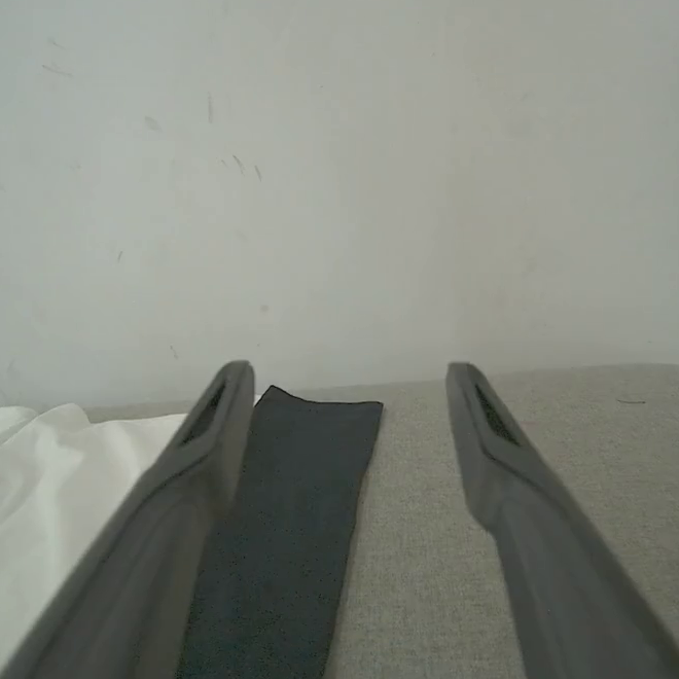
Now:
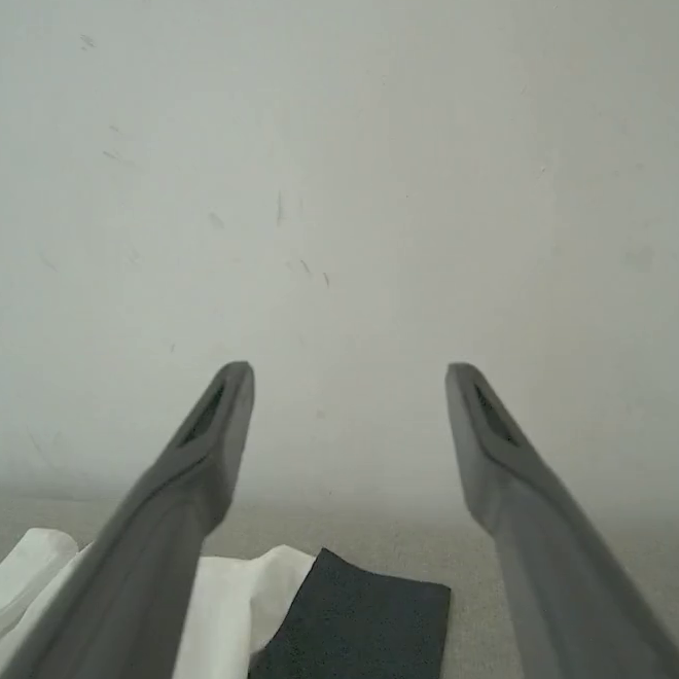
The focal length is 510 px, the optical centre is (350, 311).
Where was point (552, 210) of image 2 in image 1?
[443, 88]
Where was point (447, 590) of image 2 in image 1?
[379, 404]
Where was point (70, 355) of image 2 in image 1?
[20, 277]
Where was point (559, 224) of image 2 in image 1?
[449, 101]
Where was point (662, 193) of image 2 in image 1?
[528, 66]
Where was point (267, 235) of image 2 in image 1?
[200, 133]
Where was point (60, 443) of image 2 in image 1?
[14, 375]
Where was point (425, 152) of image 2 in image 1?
[331, 44]
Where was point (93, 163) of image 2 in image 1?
[33, 77]
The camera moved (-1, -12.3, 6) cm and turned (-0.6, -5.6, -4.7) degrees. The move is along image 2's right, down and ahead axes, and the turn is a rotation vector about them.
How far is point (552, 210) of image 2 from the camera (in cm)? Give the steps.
In image 1: (443, 88)
Lens distortion: small
Without the rotation = (443, 88) rotated by (0.6, 5.6, 4.7) degrees = (515, 87)
Shift in y = 87 - 210 = -123 px
Pixels from centre = 87 - 311 = -224 px
Depth = (focal length × move down - pixels from centre × move ahead) / shift = (510 × (-12.3) - (-224) × 6) / (-123) = (-6273 - (-1344)) / (-123) = -4929 / (-123) = 40.1 cm
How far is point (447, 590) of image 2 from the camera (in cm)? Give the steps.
In image 1: (379, 404)
Lens distortion: small
Without the rotation = (379, 404) rotated by (0.6, 5.6, 4.7) degrees = (422, 403)
Shift in y = 403 - 590 = -187 px
Pixels from centre = 403 - 311 = 92 px
Depth = (focal length × move down - pixels from centre × move ahead) / shift = (510 × (-12.3) - 92 × 6) / (-187) = (-6273 - 552) / (-187) = -6825 / (-187) = 36.5 cm
